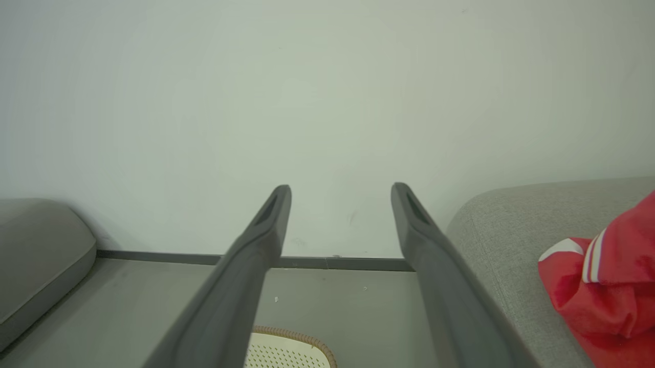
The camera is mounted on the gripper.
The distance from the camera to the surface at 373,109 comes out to 475 mm.
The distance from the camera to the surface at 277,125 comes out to 540 mm.
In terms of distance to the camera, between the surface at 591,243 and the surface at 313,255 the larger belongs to the surface at 313,255.
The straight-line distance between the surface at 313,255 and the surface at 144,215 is 580 mm.
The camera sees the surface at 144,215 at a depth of 825 mm.
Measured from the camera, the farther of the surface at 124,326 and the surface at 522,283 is the surface at 124,326.
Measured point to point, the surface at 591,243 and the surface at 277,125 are 499 mm apart.
